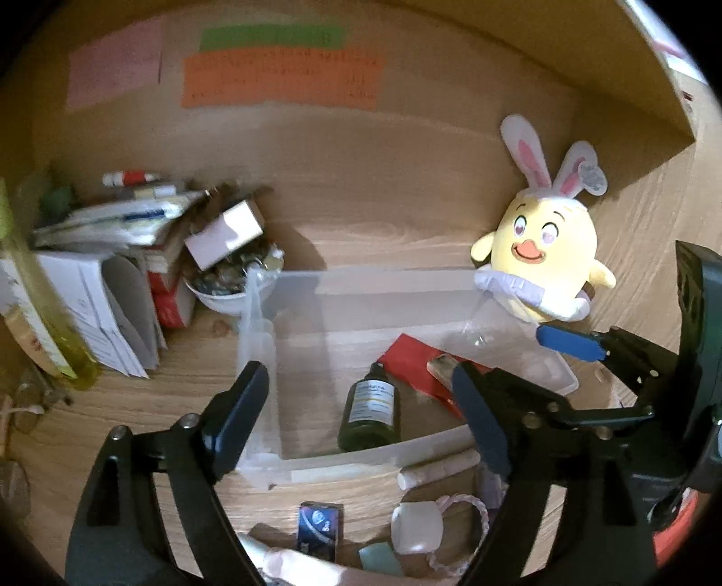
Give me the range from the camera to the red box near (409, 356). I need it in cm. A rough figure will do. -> 26 cm
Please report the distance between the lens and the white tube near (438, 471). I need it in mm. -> 176 mm
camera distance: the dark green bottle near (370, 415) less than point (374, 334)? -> yes
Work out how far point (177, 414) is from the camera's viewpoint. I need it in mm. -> 183 mm
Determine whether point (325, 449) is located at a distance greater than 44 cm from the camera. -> no
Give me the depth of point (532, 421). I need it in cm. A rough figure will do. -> 7 cm
